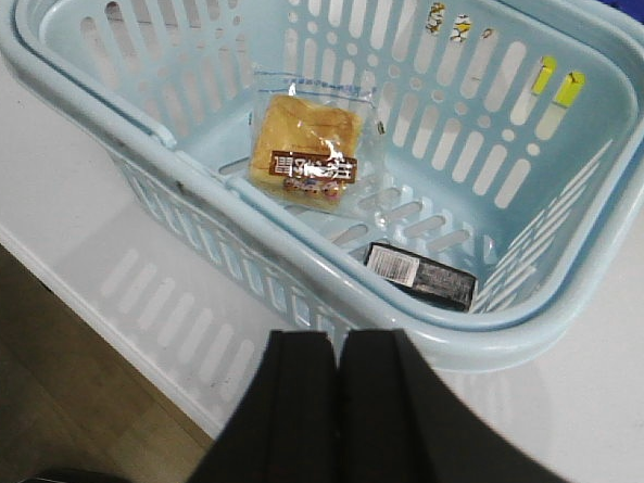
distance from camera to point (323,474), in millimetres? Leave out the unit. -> 72
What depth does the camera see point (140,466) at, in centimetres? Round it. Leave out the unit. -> 107
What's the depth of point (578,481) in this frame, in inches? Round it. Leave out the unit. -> 14
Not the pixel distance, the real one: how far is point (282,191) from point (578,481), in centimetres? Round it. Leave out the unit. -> 28
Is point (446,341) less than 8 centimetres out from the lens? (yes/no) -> no
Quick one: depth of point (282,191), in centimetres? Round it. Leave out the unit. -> 40
